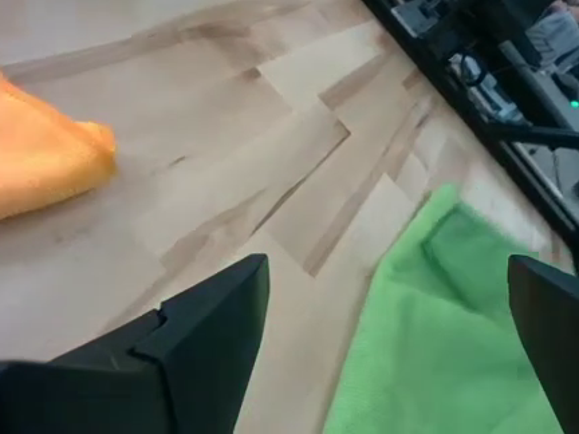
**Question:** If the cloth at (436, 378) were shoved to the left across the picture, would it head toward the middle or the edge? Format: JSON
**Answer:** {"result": "the middle"}

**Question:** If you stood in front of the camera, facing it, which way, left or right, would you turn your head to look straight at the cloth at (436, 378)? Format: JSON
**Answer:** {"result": "left"}

